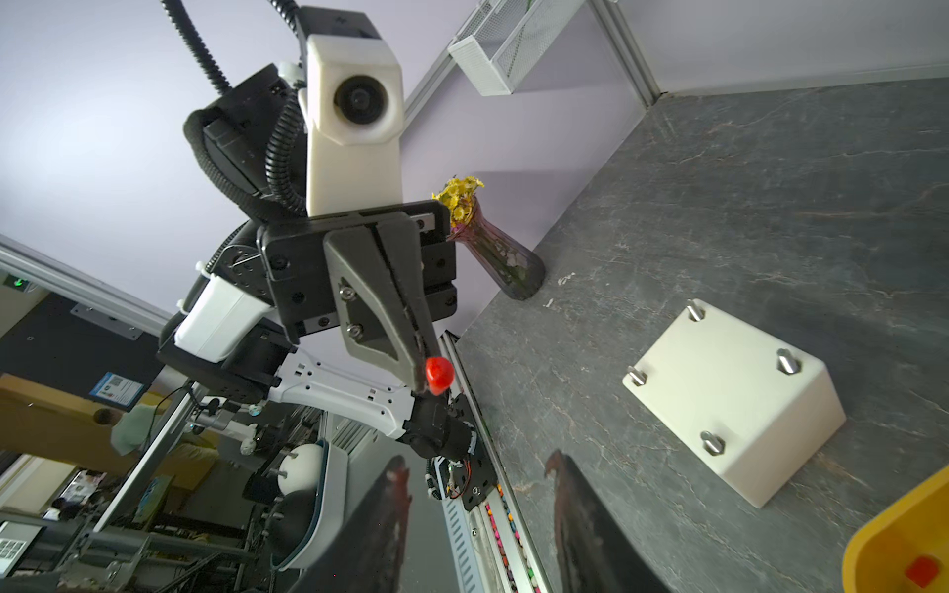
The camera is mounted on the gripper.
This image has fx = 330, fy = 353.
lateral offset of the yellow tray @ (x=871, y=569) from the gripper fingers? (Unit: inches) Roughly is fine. 10 to the right
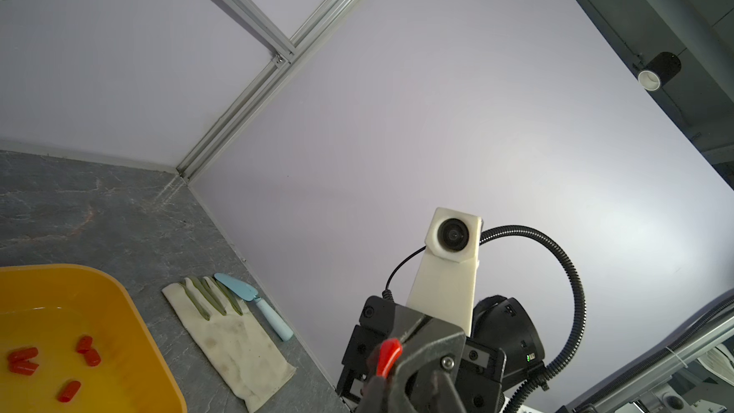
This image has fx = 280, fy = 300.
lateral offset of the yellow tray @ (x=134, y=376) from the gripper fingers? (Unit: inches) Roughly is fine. 13 to the left
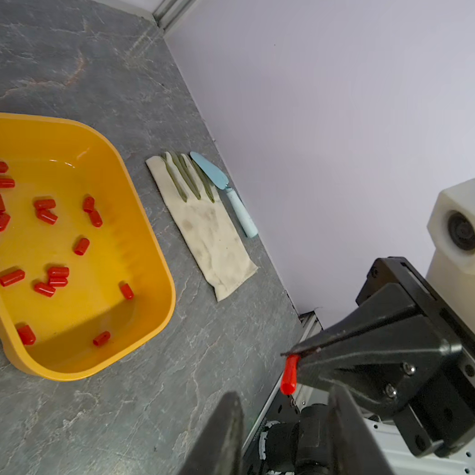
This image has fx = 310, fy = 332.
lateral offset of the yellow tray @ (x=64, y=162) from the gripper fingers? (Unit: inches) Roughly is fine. 10 to the left
